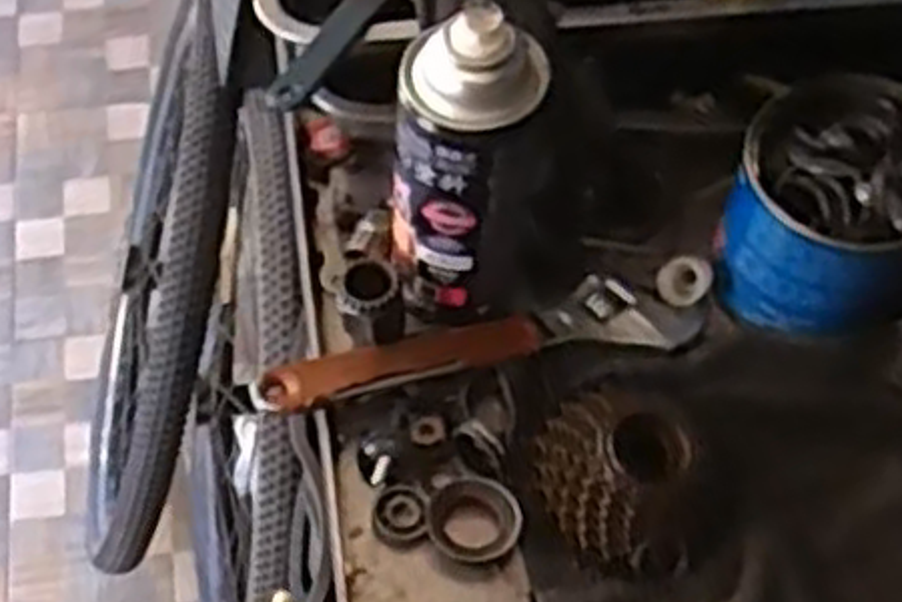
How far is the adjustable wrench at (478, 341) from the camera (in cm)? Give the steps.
Opposite edges: (252, 400), (710, 296)
Actual size across the view ≈ 23.9 cm
Apparent size = sqrt((710 - 252)^2 + (400 - 296)^2) = 470 px
Focal length ≈ 1300 px
Depth = focal length * actual size / apparent size = 1300 * 23.9 / 470 = 66.1 cm
